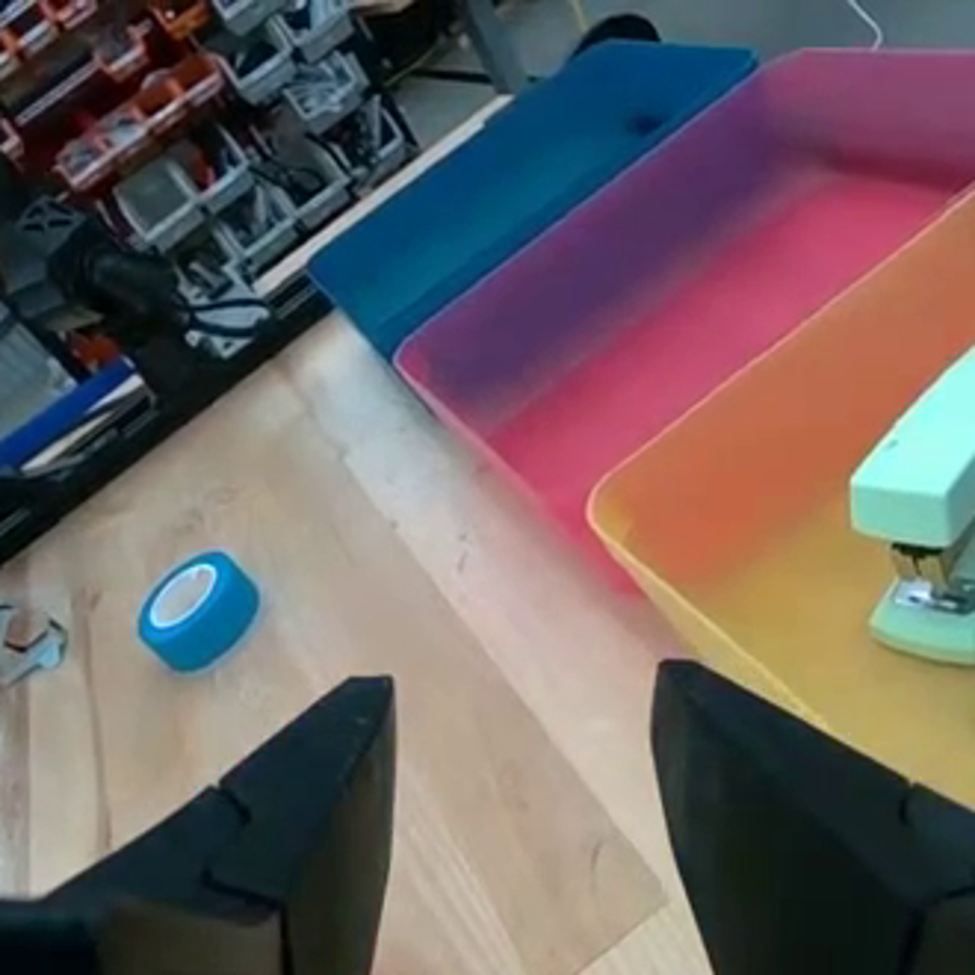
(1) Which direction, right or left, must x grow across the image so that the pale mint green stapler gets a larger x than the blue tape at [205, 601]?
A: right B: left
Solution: A
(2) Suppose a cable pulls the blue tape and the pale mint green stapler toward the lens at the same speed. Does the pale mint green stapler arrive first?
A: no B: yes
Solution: B
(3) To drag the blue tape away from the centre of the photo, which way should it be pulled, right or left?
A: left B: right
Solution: A
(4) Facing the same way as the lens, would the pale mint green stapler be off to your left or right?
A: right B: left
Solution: A
